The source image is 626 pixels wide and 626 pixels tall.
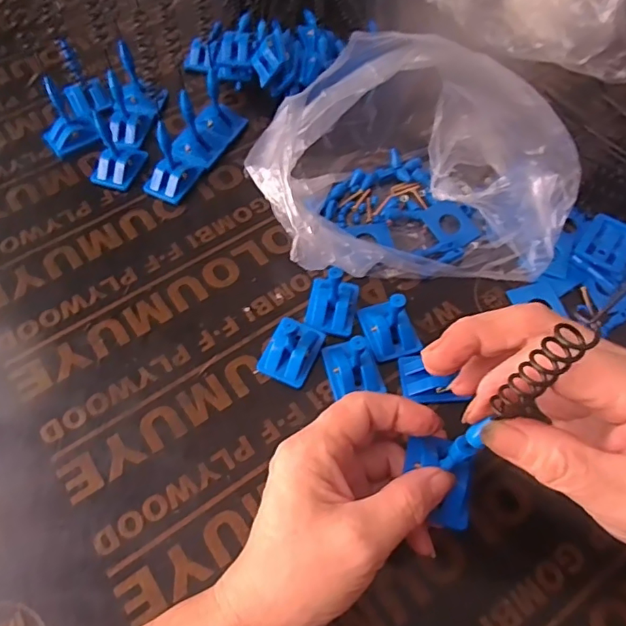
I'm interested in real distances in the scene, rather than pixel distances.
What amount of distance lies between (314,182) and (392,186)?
2.64 inches

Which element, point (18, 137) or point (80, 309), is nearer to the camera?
point (80, 309)

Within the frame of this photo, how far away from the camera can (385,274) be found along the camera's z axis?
0.395m

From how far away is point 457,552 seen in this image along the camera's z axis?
0.968ft

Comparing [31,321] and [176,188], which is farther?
[176,188]

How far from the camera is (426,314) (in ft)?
1.237

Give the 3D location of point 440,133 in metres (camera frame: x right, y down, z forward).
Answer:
(0.088, -0.123, 0.369)

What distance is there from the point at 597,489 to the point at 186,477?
0.222 m

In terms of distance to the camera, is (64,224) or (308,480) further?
(64,224)

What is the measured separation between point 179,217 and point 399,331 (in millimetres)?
201

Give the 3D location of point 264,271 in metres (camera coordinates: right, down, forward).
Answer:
(-0.038, -0.031, 0.395)

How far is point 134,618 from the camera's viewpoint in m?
0.272

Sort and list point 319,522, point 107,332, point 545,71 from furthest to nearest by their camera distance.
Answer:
point 545,71, point 107,332, point 319,522

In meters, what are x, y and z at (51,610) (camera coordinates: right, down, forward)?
(-0.145, 0.165, 0.271)

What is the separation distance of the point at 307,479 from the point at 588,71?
50.3 cm

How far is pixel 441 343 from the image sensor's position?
9.01 inches

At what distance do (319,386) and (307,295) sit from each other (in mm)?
71

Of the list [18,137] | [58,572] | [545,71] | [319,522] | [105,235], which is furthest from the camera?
[545,71]

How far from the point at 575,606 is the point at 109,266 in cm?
37.8

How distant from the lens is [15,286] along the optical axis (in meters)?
0.382

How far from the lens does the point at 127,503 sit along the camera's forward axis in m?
0.303

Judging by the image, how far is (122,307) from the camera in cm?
37.4

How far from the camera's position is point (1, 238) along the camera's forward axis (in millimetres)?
405
